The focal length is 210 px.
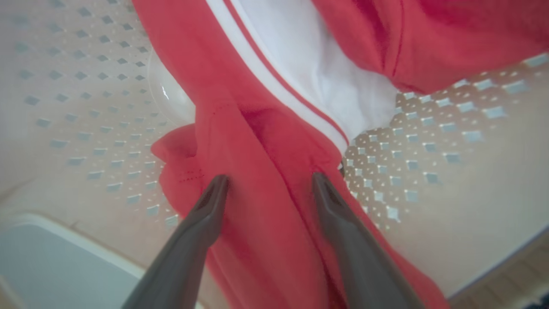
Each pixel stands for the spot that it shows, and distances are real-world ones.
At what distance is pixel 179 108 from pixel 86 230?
14.1cm

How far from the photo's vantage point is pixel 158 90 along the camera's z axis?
0.210m

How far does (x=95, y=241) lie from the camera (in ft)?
0.367

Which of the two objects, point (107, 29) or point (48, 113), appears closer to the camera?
point (48, 113)

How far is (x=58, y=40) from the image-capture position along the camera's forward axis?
0.408 feet

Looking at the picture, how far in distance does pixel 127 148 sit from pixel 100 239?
0.083m

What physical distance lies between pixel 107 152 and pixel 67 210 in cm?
5.7

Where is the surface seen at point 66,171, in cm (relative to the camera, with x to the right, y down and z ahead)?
(-13.3, 0.5, 12.7)

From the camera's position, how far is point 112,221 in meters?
0.126

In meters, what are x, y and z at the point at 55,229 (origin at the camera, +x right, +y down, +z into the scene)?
(-0.117, 0.035, 0.104)

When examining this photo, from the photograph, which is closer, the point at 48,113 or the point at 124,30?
the point at 48,113

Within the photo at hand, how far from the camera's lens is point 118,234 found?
122 mm

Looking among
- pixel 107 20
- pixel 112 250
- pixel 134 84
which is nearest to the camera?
pixel 112 250

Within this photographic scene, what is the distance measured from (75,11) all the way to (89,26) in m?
0.014

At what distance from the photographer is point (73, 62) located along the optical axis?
0.456 feet

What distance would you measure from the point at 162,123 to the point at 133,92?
3.7cm

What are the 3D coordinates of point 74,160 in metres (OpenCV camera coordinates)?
(-0.135, -0.002, 0.135)

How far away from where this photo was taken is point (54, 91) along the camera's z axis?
13.3 centimetres

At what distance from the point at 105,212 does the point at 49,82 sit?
94 mm

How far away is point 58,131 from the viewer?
0.134 meters

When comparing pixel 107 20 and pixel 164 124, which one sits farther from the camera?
pixel 164 124

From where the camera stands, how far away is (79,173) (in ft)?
0.434

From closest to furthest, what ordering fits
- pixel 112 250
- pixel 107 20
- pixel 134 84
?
pixel 112 250, pixel 107 20, pixel 134 84
